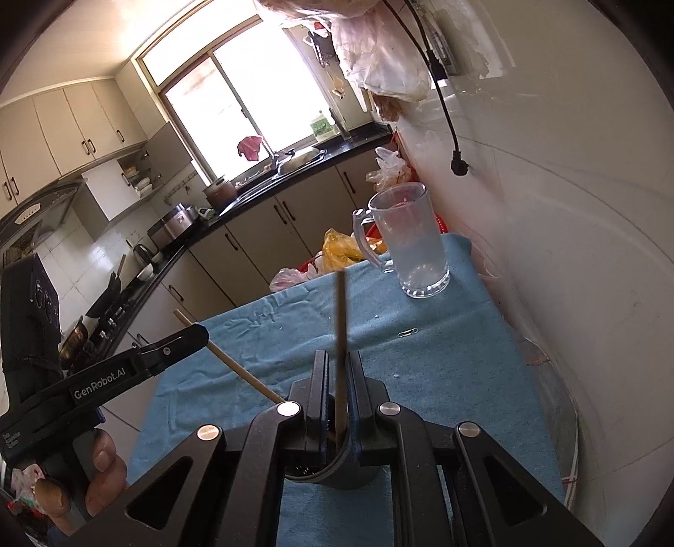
The actual distance between the spot at (271, 217) and the paper clip near (407, 332) is close to 125 cm.
In this image, the depth of the paper clip near (407, 332) is roughly 33 cm.
The spot at (373, 452) has a depth from the camera of 6 cm.
In the real scene, the cup near (337, 478) and the spot at (153, 281) are separated by 146 cm, point to point.
